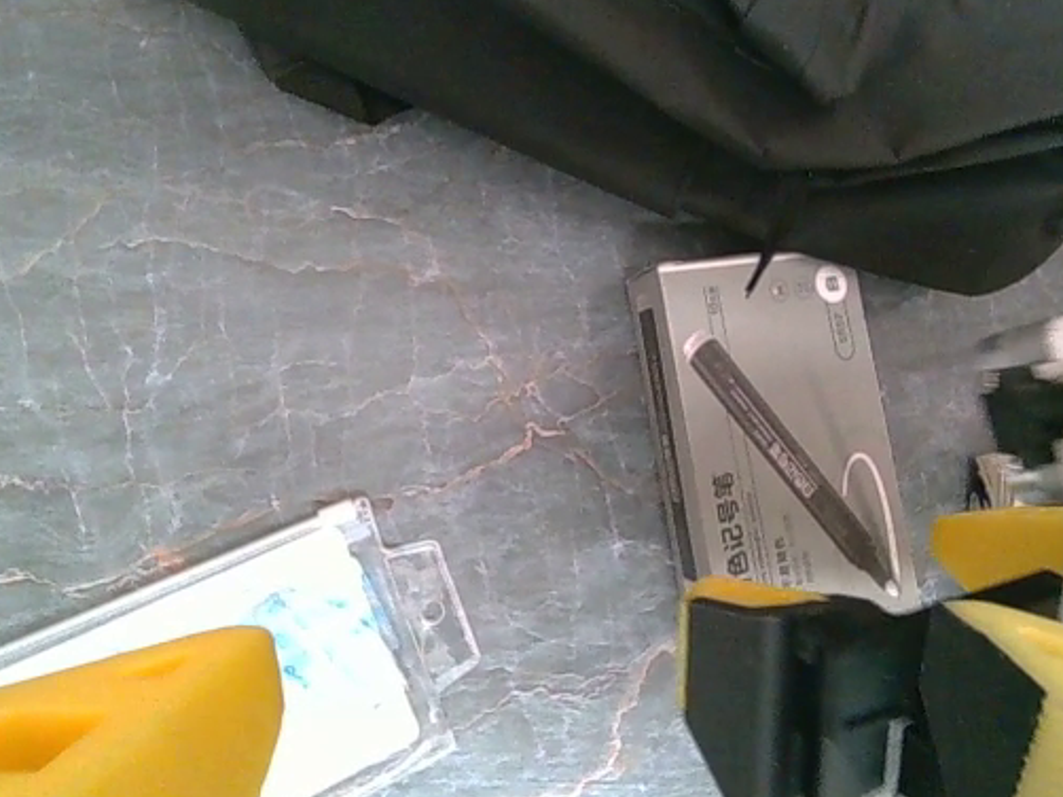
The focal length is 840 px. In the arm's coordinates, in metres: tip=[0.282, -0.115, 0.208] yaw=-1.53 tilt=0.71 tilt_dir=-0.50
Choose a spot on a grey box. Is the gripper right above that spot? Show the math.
Grey box: at (761, 384)
Spot straight below the gripper: (367, 526)
Error right in the picture ≈ 0.131 m
Error up in the picture ≈ 0.047 m
Picture right, in the arm's axes = (cos(yaw), sin(yaw)) = (cos(-1.53), sin(-1.53)) = (0.041, -0.999)
Picture up, in the arm's axes = (-sin(yaw), cos(yaw)) = (0.999, 0.041)
Move = error right · picture right + error up · picture up = 0.131 · (0.041, -0.999) + 0.047 · (0.999, 0.041) = (0.052, -0.129) m
New position = tip + move = (0.282, -0.115) + (0.052, -0.129) = (0.334, -0.244) m
Distance to move = √(0.052² + (-0.129)²) = 0.139 m
Lined up (within 0.02 m)? 0.139 ≥ 0.02, so no
